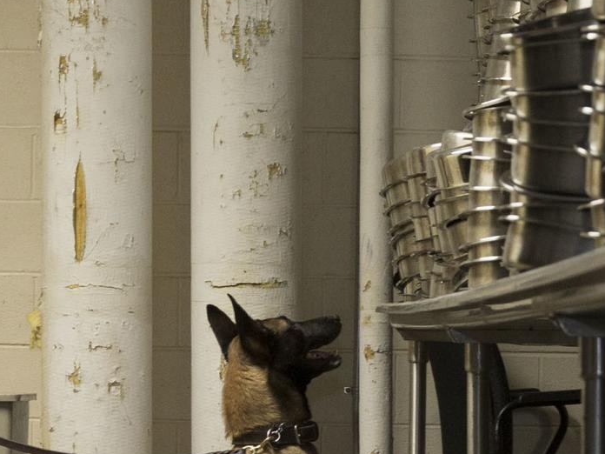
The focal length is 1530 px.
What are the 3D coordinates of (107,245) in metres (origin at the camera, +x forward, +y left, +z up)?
(4.27, 0.55, -0.05)

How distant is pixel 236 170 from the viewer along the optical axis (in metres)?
4.30

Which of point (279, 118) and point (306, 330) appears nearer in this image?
point (306, 330)

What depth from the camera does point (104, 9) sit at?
4.30 meters

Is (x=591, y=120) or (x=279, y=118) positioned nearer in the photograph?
(x=591, y=120)

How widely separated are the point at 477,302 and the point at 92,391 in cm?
236

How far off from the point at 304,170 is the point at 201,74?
0.48m

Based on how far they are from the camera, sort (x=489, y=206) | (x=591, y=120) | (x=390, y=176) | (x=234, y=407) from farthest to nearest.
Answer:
(x=390, y=176)
(x=234, y=407)
(x=489, y=206)
(x=591, y=120)

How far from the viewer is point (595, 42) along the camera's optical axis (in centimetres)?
180

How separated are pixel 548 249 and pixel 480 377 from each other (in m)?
0.88

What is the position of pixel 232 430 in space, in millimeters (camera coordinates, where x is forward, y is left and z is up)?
(3541, 162, -475)

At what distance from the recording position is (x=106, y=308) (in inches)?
168

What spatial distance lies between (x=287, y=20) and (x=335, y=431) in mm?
1233

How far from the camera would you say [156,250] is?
4626mm

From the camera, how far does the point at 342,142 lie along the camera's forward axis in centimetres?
466

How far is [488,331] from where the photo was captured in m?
2.75

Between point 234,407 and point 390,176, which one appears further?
point 390,176

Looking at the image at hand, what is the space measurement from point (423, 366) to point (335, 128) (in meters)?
1.07

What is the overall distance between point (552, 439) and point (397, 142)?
3.26 feet

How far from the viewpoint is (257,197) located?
4.30 meters

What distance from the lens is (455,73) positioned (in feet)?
15.3

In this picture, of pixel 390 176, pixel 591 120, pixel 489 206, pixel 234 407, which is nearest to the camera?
pixel 591 120

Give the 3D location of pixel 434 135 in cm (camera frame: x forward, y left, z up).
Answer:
(464, -39, 27)
